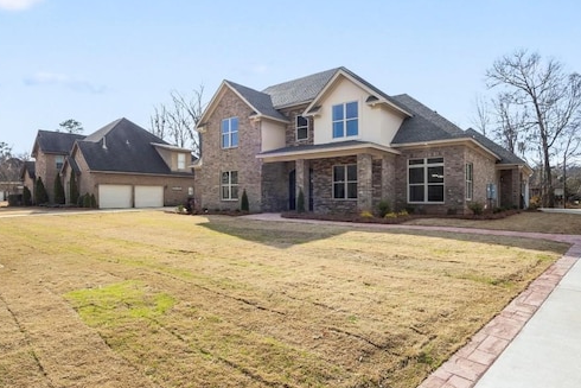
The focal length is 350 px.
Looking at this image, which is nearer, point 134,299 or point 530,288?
point 134,299

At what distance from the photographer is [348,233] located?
11.3 meters

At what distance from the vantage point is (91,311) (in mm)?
4292

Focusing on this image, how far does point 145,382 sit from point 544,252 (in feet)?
30.6

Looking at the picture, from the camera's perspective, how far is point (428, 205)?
1748 cm

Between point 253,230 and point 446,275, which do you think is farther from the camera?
point 253,230

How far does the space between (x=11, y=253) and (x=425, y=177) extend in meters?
16.4

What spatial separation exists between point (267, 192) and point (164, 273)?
566 inches

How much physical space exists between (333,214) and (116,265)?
494 inches

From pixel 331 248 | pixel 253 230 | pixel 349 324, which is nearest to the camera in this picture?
pixel 349 324

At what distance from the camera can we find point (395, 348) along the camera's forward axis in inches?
138

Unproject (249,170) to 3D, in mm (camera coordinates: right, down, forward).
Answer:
(-2414, -1382, 20858)

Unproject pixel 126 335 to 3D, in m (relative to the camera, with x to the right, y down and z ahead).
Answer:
(-1.71, 1.47, 3.64)

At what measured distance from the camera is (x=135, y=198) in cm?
3094

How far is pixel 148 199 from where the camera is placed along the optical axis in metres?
31.9

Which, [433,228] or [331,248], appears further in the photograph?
[433,228]

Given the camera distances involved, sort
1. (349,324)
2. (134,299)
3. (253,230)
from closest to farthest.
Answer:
(349,324) < (134,299) < (253,230)

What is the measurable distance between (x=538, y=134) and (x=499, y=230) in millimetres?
28714

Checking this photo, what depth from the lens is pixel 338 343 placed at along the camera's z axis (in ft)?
11.6

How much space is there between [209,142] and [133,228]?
1111cm

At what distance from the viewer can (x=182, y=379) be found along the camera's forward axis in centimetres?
283

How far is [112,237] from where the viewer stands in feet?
35.4

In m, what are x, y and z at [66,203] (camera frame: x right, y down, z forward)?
(-19.72, 0.85, 30.98)
